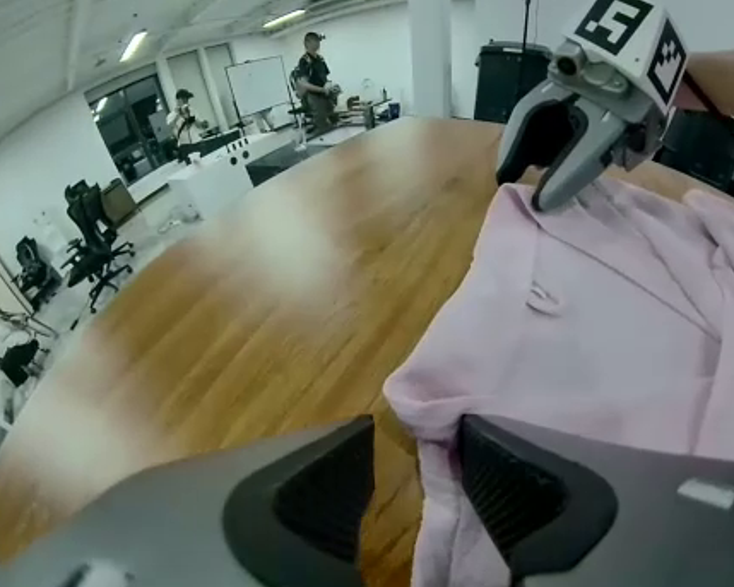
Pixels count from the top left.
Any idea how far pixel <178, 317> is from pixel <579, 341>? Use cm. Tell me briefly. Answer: Somewhere around 28 centimetres.
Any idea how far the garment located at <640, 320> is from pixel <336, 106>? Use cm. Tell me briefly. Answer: Somewhere around 395 centimetres.
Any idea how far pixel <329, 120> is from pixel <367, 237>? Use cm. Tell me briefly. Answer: Somewhere around 371 centimetres.
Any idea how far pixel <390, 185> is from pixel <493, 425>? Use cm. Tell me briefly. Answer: Somewhere around 27 centimetres.
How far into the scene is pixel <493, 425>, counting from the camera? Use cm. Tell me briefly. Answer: Close to 8 centimetres.
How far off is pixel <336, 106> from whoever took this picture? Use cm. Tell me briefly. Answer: I'd estimate 307 centimetres.
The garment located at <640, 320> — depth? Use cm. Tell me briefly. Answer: Somewhere near 10 centimetres.
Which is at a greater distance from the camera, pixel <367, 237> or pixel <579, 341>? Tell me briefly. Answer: pixel <367, 237>
